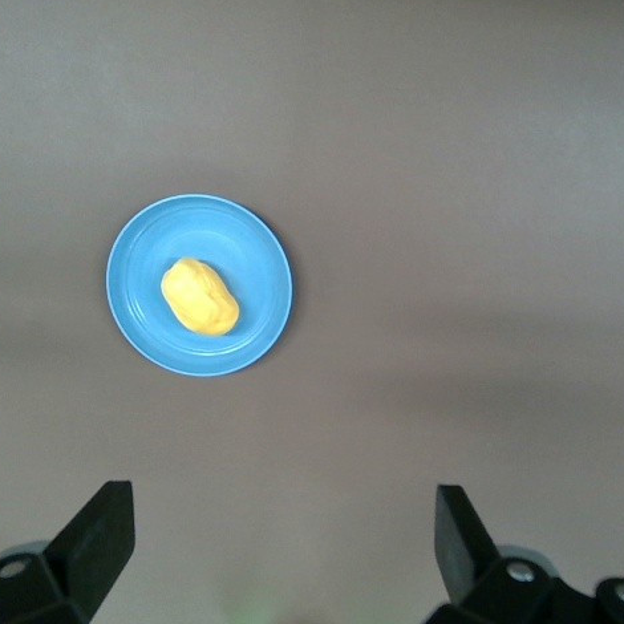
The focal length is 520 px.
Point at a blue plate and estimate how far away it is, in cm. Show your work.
Location: (209, 229)
Edge pixels: (106, 285), (291, 285)
Size in the image = 291 - 106 = 185 px
Actual size ≈ 19.7 cm
Distance = focal length × actual size / size in the image = 520 × 19.7 / 185 = 55.4 cm
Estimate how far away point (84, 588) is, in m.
0.118
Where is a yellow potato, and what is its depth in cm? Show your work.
Location: (194, 291)
Edge pixels: (176, 263), (223, 334)
Size in the image = √((223 - 176)² + (334 - 263)²) = 85 px
Actual size ≈ 8.7 cm
Distance = focal length × actual size / size in the image = 520 × 8.7 / 85 = 53.2 cm
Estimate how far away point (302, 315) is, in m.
0.575
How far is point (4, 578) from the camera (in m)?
0.102
